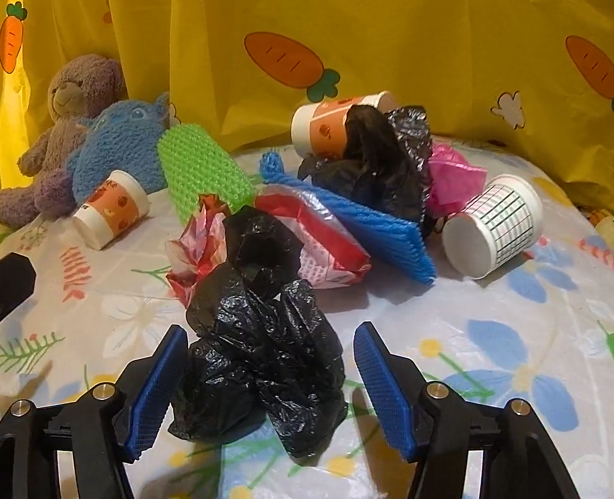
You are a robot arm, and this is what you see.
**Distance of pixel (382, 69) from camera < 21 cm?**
no

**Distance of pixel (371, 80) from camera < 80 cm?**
yes

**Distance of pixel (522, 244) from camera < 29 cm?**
yes

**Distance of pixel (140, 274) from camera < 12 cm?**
no

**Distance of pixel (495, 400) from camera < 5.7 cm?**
no

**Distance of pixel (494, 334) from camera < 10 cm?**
no

